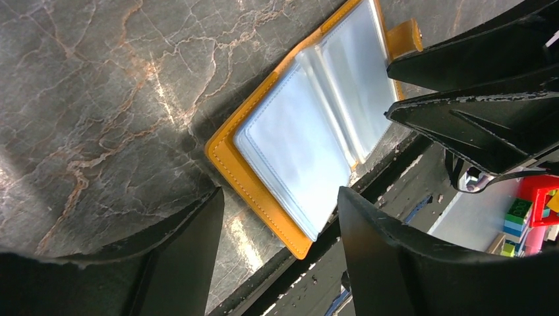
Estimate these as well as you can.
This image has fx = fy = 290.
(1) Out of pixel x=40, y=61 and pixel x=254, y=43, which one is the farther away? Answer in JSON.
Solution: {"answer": "pixel x=254, y=43"}
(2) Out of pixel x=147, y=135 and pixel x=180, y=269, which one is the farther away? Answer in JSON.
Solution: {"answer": "pixel x=147, y=135"}
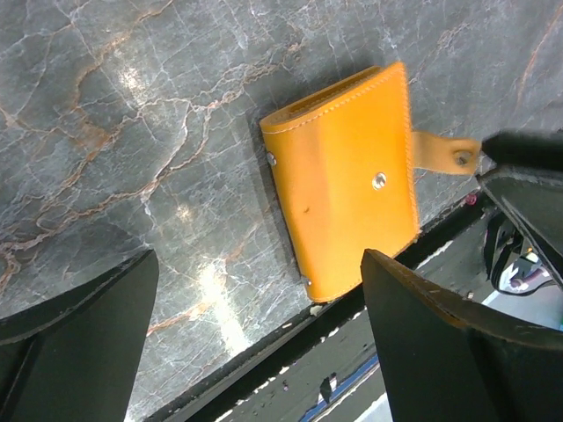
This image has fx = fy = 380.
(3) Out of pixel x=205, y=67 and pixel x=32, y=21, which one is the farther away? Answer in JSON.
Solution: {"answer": "pixel x=205, y=67"}
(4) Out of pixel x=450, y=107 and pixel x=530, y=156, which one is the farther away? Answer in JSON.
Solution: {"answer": "pixel x=450, y=107"}
